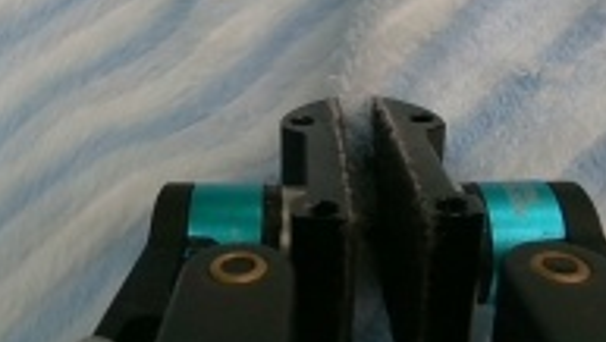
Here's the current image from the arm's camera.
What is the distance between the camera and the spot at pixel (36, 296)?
10.3 centimetres
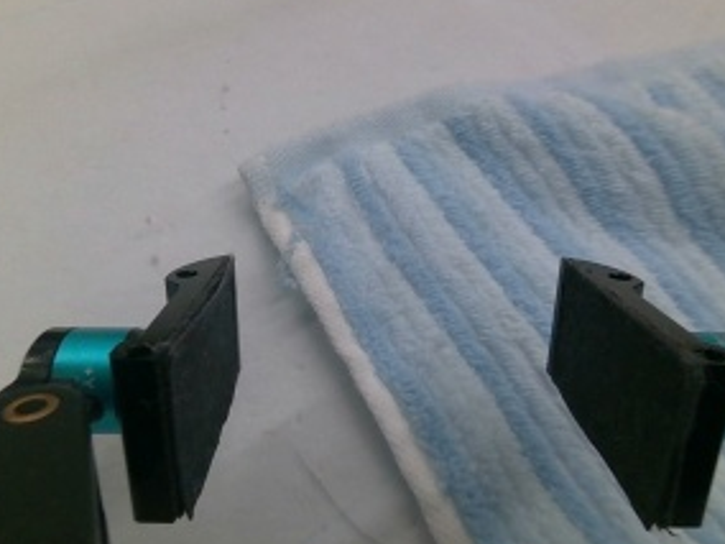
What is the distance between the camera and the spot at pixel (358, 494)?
10.8 centimetres
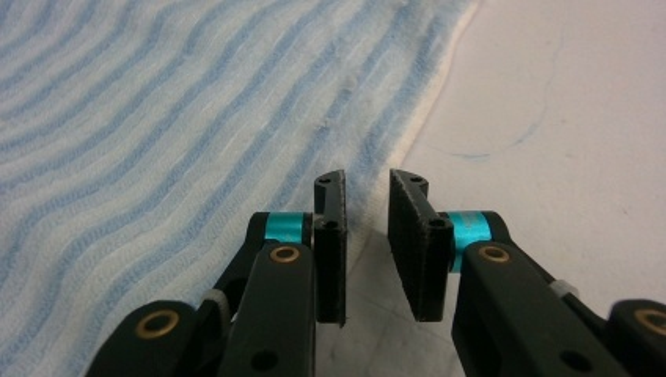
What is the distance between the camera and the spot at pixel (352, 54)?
15.1 centimetres
